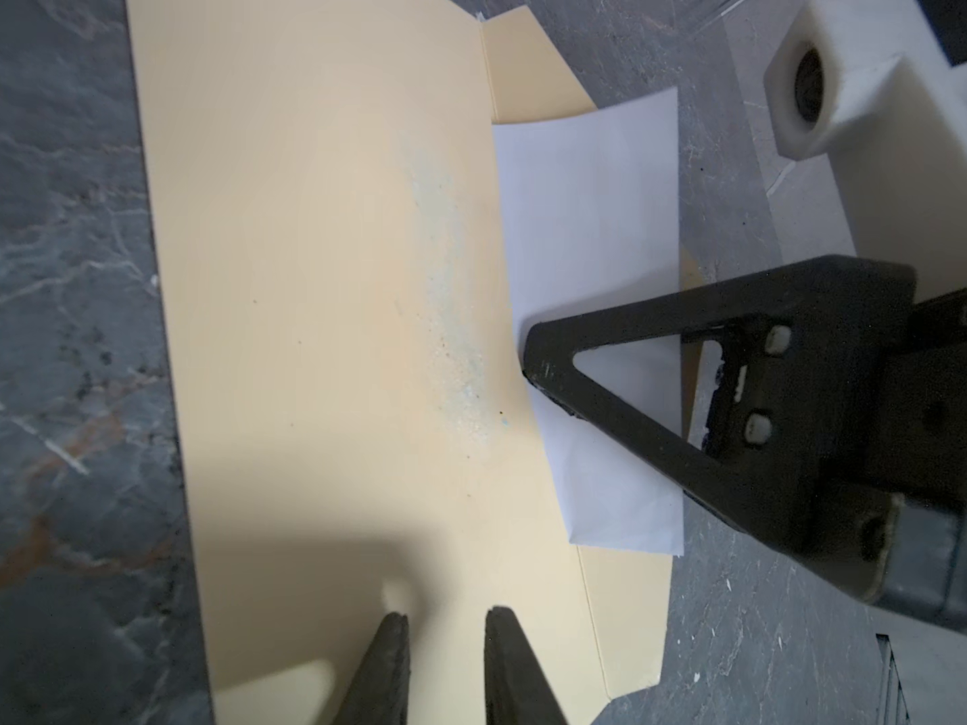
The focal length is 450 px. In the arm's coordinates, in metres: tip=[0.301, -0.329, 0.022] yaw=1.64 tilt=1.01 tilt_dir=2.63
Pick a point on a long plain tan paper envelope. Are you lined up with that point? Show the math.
Long plain tan paper envelope: pixel (326, 317)
Going straight down, the gripper lands at: (413, 639)
Gap right in the picture ≈ -0.029 m
Gap up in the picture ≈ 0.063 m
Picture right, in the arm's axes = (cos(yaw), sin(yaw)) = (cos(1.64), sin(1.64)) = (-0.069, 0.998)
Picture up, in the arm's axes = (-sin(yaw), cos(yaw)) = (-0.998, -0.069)
Move = gap right * picture right + gap up * picture up = -0.029 * (-0.069, 0.998) + 0.063 * (-0.998, -0.069) = (-0.061, -0.033) m
Goal = tip + move = (0.301, -0.329) + (-0.061, -0.033) = (0.240, -0.362) m
Length of the move = sqrt((-0.061)^2 + (-0.033)^2) = 0.069 m
Lined up (within 0.02 m)? 0.069 >= 0.02, so no
